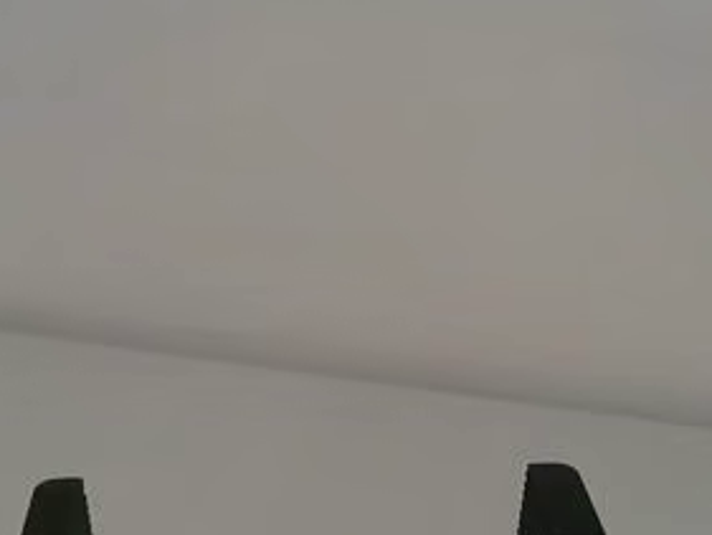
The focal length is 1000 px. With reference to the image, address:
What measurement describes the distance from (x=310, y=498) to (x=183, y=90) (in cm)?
19.9

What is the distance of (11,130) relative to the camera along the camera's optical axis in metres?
0.498

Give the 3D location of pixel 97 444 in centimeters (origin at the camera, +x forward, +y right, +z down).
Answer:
(43.0, -11.5, 7.9)

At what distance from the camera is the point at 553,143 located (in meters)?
0.448

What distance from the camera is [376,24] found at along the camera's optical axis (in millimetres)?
442

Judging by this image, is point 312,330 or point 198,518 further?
point 312,330

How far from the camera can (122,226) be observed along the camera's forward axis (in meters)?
0.507

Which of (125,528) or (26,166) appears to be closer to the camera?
(125,528)

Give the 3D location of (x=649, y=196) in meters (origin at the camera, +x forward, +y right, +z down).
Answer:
(0.449, 0.126, -0.029)

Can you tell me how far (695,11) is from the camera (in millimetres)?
417

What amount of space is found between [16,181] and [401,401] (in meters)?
0.227

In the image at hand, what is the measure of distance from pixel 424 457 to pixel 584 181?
14.0cm

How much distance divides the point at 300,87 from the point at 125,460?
0.603 feet

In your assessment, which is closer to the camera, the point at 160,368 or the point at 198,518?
the point at 198,518

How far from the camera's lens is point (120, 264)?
51.6 centimetres

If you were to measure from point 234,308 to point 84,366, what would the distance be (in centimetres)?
8.2

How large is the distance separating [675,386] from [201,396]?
8.83 inches

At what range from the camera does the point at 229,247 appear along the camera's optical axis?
500 millimetres

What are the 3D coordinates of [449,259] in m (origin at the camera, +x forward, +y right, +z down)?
(0.479, 0.043, -0.003)

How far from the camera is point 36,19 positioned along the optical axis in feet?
1.553

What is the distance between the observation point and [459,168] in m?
0.460
